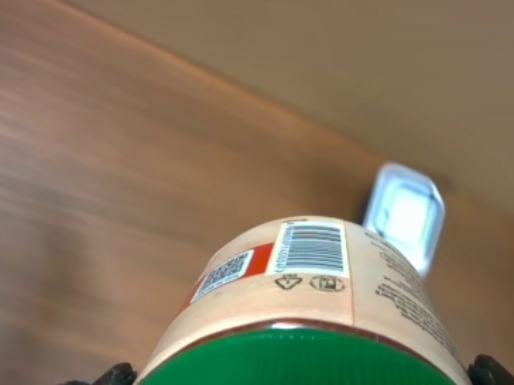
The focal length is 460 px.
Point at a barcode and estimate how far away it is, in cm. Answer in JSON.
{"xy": [309, 247], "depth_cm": 10.0}
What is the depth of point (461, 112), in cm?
57.9
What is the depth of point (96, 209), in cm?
49.5
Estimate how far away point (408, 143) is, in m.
0.652
